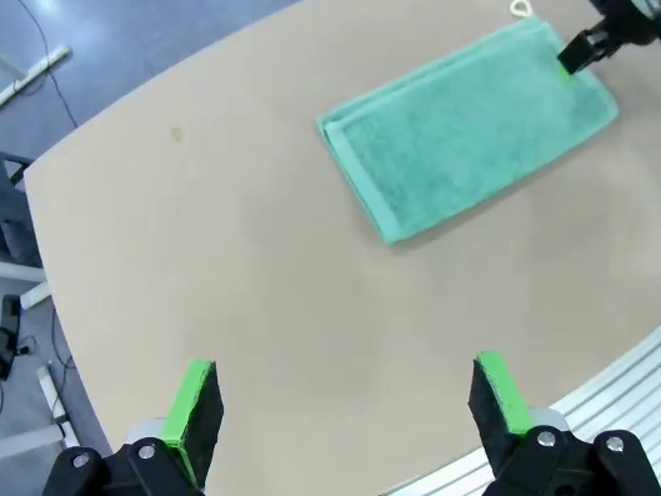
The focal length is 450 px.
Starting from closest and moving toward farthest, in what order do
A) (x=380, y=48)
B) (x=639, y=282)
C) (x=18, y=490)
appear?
(x=639, y=282) → (x=380, y=48) → (x=18, y=490)

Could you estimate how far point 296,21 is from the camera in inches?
21.93

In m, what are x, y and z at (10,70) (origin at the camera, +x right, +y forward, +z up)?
(-1.405, 1.520, 0.765)

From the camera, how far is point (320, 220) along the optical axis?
1.681ft

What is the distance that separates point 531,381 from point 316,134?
38.0 cm

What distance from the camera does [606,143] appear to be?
1.597ft

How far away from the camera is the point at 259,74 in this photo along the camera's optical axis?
55.0 cm

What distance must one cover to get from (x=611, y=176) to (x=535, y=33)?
0.712ft

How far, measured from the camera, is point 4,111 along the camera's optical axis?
5.394 feet

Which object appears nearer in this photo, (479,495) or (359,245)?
(359,245)

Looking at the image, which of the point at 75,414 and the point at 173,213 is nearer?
the point at 173,213

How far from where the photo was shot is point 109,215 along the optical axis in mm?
545

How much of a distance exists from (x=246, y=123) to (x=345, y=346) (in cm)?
29.3

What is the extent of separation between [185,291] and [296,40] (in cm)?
34.9

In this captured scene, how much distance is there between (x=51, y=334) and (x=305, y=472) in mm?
1421

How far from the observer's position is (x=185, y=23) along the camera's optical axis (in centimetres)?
159.5

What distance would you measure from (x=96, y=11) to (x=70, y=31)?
153mm

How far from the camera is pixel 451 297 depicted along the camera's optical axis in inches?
19.01

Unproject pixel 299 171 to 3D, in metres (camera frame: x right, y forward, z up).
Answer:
(-0.037, 0.524, 0.089)

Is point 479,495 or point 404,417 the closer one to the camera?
point 404,417

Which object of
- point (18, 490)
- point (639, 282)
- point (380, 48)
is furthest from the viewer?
point (18, 490)

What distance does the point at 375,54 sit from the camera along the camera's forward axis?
0.537 metres

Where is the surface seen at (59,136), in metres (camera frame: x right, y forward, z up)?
(-1.113, 1.589, 0.450)
